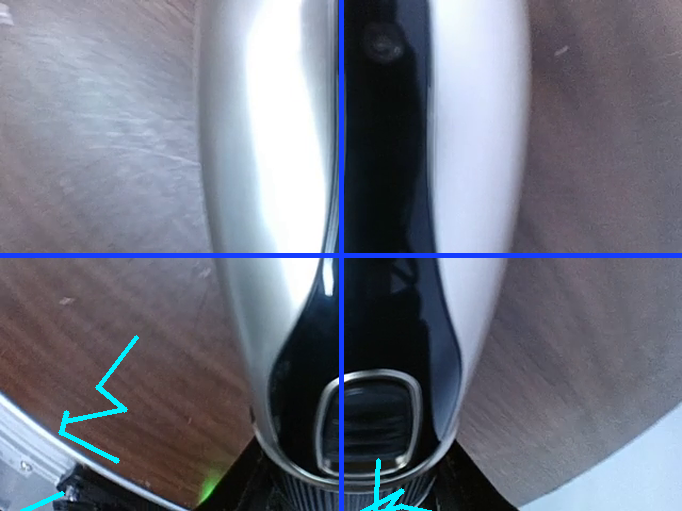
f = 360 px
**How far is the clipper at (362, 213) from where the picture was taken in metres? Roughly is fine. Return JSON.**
{"answer_m": 0.06}

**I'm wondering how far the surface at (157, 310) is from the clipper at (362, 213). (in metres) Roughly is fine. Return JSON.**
{"answer_m": 0.08}

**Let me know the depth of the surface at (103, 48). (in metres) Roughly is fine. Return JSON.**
{"answer_m": 0.06}

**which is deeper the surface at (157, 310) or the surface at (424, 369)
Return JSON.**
{"answer": "surface at (157, 310)"}

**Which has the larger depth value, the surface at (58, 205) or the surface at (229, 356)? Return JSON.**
{"answer": "surface at (229, 356)"}

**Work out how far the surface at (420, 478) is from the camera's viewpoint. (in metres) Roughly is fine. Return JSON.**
{"answer_m": 0.07}

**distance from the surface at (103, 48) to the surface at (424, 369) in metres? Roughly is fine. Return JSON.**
{"answer_m": 0.10}

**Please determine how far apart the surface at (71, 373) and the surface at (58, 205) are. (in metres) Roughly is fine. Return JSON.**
{"answer_m": 0.08}

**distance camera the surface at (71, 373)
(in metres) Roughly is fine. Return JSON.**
{"answer_m": 0.11}

